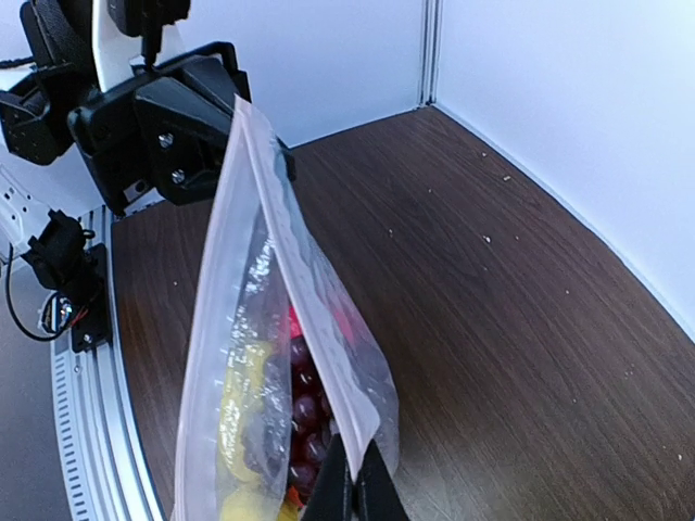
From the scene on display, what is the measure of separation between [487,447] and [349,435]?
329 millimetres

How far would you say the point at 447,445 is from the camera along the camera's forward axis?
337 millimetres

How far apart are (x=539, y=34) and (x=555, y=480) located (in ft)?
2.039

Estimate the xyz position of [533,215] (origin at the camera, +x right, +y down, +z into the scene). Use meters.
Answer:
(0.287, -0.068, 0.535)

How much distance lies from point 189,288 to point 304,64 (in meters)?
0.444

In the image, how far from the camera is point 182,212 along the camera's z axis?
57.1cm

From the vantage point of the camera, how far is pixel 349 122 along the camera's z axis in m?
0.761

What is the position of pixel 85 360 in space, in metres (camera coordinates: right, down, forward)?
(-0.366, 0.140, 0.398)

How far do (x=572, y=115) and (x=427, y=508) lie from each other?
0.575 meters

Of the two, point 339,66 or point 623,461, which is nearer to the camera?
point 623,461

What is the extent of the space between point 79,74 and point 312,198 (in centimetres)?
40.8

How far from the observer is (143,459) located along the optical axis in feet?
1.068

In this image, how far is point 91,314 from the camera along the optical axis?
436mm

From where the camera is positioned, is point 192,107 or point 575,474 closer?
point 192,107

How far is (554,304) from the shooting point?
435 mm

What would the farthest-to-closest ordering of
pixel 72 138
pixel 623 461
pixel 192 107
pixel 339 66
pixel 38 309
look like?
1. pixel 339 66
2. pixel 38 309
3. pixel 623 461
4. pixel 72 138
5. pixel 192 107

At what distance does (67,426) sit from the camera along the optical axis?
339 mm

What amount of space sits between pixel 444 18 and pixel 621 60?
0.388 metres

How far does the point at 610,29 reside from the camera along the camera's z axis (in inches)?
13.82

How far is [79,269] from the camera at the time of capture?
0.415 meters

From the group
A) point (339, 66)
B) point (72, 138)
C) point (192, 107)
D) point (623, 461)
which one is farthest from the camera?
point (339, 66)

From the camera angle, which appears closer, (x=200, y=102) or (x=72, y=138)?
(x=200, y=102)

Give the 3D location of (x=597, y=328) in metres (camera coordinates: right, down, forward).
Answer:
(0.323, 0.092, 0.407)
